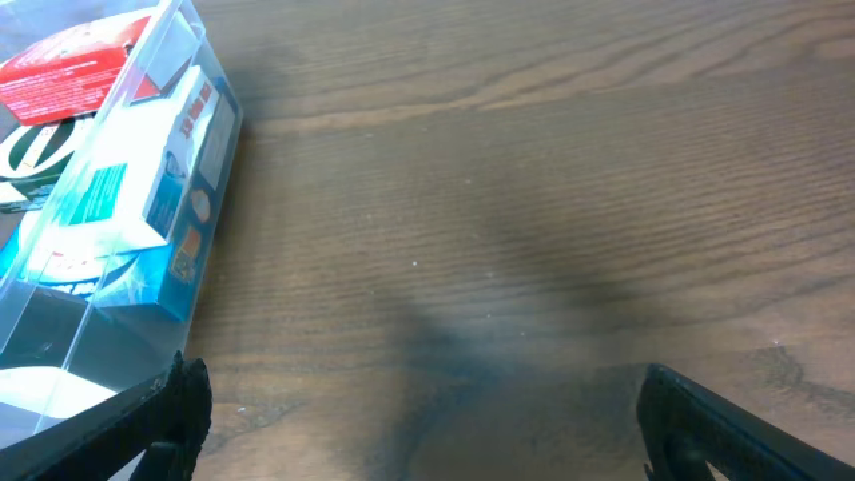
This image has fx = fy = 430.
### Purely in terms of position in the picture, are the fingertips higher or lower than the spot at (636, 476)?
Higher.

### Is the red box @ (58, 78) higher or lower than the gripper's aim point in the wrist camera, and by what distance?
5.4 centimeters up.

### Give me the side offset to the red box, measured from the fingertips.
19.5 centimeters to the left.

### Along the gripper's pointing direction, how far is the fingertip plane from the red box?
16.9 centimeters.

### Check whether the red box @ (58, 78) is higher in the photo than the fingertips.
Yes.

